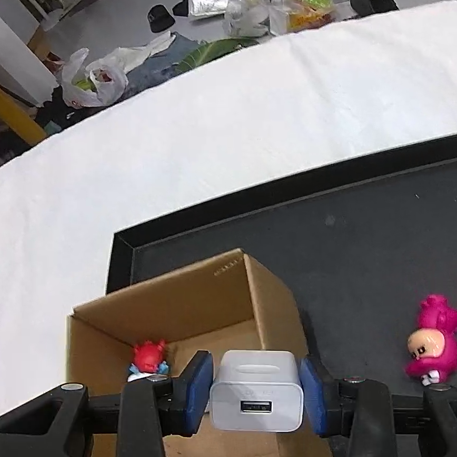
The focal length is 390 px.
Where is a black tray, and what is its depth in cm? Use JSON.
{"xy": [404, 246], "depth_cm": 31.9}
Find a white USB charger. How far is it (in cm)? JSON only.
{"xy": [258, 388], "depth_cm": 12.6}
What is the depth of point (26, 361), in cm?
42.2
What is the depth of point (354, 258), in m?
0.33
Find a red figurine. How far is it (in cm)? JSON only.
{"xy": [150, 357], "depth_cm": 31.1}
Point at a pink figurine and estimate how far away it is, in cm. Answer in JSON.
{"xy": [436, 336], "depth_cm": 25.0}
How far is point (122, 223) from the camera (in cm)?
45.0
